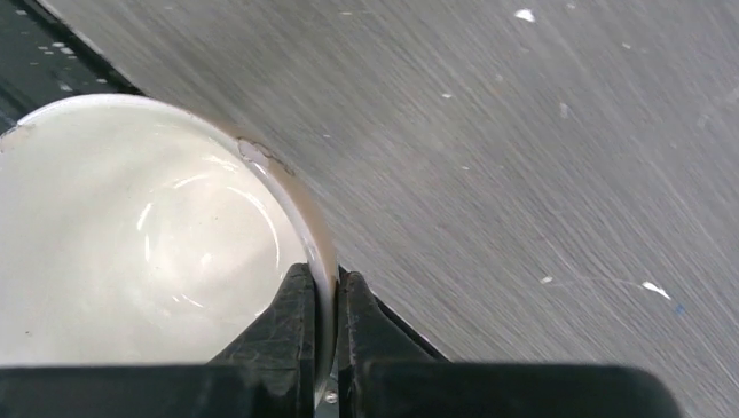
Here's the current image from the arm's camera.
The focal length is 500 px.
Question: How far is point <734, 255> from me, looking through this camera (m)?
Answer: 0.381 metres

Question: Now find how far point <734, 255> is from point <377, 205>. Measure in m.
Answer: 0.273 metres

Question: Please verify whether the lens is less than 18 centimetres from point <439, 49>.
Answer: No

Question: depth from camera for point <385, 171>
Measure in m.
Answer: 0.323 metres

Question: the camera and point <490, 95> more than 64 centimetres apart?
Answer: No

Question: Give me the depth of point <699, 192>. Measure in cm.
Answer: 35.7 centimetres

